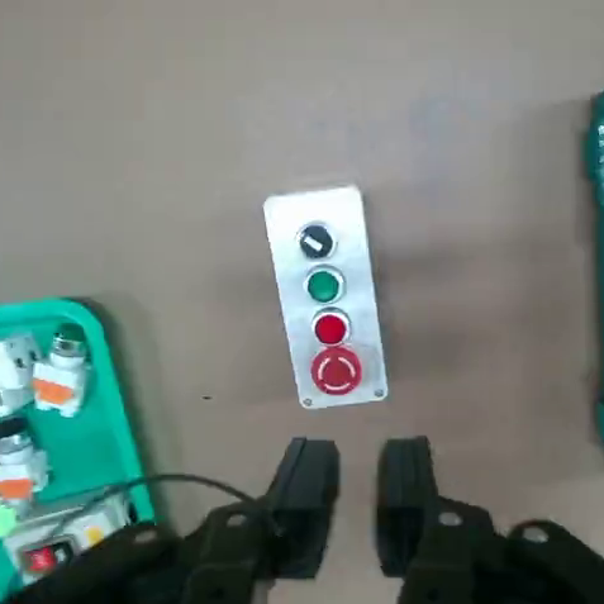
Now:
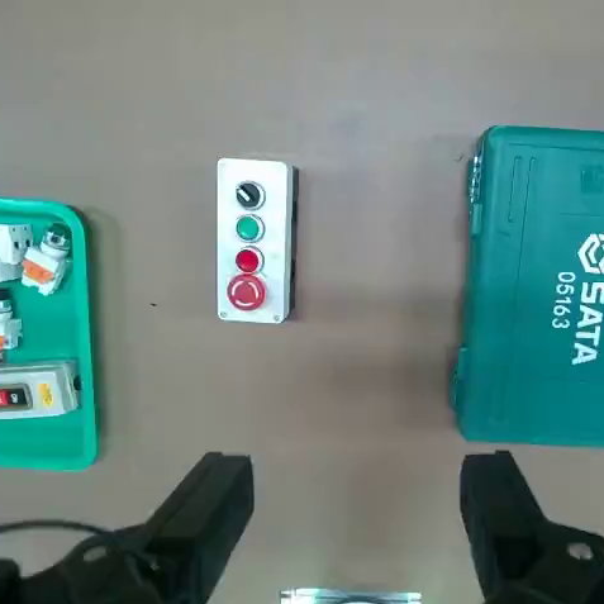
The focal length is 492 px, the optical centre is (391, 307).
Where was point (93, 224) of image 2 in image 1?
[108, 317]
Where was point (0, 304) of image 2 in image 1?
[16, 439]
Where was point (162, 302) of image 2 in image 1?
[217, 392]
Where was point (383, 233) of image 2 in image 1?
[484, 250]
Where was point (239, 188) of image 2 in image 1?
[304, 234]
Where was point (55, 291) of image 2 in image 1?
[80, 409]
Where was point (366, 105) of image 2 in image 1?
[436, 86]
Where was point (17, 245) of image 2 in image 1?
[20, 362]
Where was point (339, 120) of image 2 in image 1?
[404, 114]
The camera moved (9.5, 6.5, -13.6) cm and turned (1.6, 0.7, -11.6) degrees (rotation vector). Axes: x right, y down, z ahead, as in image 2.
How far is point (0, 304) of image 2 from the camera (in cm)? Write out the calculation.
Match in image 1: (16, 439)
Lens distortion: small
Corrected for the turn = (16, 439) rotated by (-1.6, -0.7, 11.6) degrees = (-16, 375)
Parallax in y = 375 - 304 = 71 px
Pixels from centre = 375 - 307 = 68 px
Depth = (focal length * move down - pixels from centre * move ahead) / parallax = (492 * 6.5 - 68 * (-13.6)) / 71 = (3198 - (-924.8)) / 71 = 4122.8 / 71 = 58.1 cm
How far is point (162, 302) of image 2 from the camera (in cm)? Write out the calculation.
Match in image 1: (217, 392)
Lens distortion: small
Corrected for the turn = (217, 392) rotated by (-1.6, -0.7, 11.6) degrees = (194, 369)
Parallax in y = 369 - 302 = 67 px
Pixels from centre = 369 - 307 = 62 px
Depth = (focal length * move down - pixels from centre * move ahead) / parallax = (492 * 6.5 - 62 * (-13.6)) / 67 = (3198 - (-843.2)) / 67 = 4041.2 / 67 = 60.3 cm
